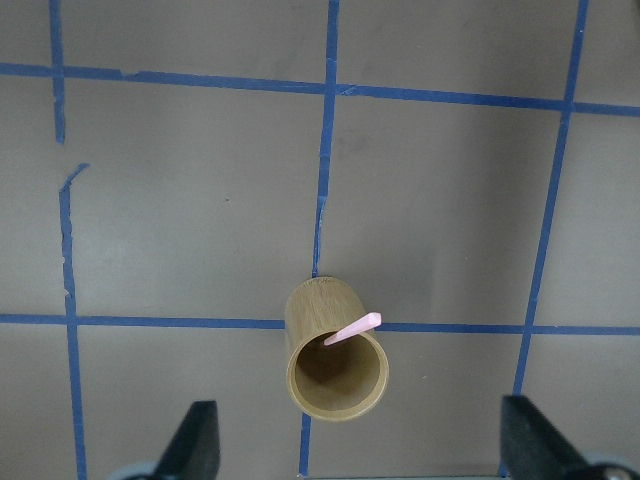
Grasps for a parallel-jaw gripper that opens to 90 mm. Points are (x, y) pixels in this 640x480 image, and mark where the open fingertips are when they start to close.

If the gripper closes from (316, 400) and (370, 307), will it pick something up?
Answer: No

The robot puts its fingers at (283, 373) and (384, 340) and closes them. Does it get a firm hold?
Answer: Yes

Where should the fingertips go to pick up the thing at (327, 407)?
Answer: [[275, 368], [383, 331]]

